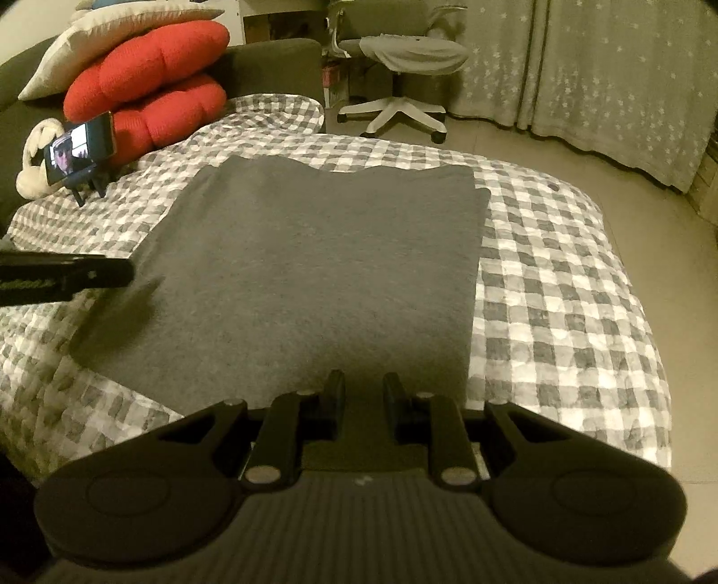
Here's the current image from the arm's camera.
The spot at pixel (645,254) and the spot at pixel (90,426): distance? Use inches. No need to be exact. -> about 61 inches
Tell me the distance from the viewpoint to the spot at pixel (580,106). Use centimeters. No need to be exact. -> about 126 centimeters
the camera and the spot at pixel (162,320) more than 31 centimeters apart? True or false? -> false
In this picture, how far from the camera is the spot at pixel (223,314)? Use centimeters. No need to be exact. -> about 22 centimeters
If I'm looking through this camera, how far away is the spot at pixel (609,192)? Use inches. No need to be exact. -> about 48 inches
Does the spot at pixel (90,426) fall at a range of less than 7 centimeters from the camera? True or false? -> false
